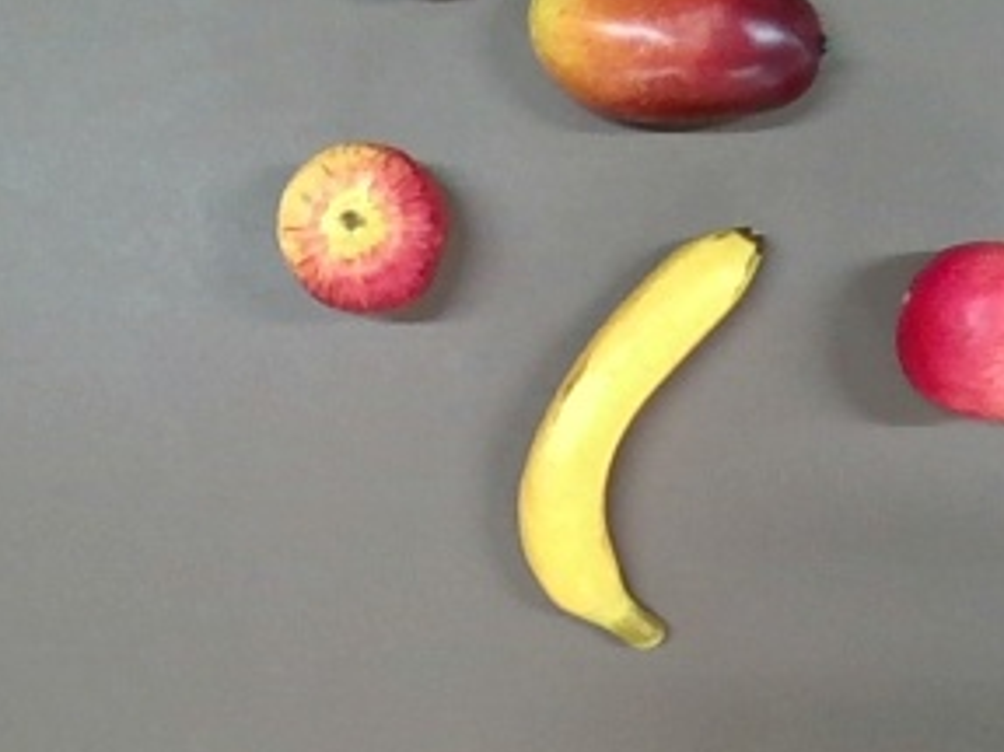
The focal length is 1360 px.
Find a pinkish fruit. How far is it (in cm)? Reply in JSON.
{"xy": [362, 218], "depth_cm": 56.0}
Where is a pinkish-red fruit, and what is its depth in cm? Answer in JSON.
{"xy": [1002, 341], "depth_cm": 54.3}
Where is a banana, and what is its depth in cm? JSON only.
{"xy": [704, 274], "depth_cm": 58.3}
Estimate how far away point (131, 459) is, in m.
0.649
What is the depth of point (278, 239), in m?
0.627
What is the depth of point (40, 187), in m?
0.629
